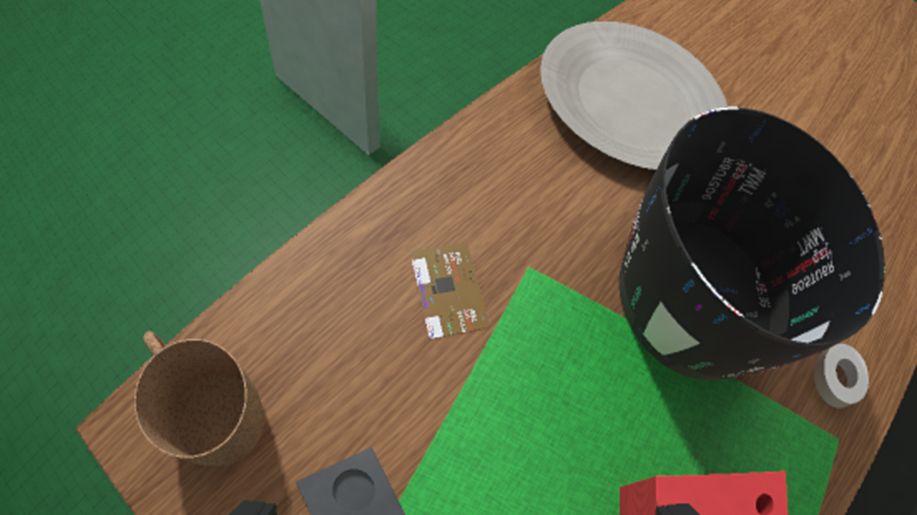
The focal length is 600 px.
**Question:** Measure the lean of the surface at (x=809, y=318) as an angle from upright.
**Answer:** 9°.

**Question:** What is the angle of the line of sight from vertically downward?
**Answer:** 27°.

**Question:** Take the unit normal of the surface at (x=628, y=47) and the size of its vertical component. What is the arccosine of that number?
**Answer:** 23°.

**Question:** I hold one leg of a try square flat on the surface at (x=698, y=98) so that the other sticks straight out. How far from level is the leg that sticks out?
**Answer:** 66°.

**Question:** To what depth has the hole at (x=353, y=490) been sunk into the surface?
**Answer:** 0.6 cm.

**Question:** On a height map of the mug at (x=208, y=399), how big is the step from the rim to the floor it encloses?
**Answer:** 7.7 cm.

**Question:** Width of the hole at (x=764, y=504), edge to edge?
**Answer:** 1.8 cm.

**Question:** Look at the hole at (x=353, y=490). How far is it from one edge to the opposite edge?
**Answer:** 3.4 cm.

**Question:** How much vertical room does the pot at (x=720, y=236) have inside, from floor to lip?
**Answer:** 15.7 cm.

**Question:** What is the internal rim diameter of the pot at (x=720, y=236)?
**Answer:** 20.7 cm.

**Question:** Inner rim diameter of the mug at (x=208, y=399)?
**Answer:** 8.7 cm.

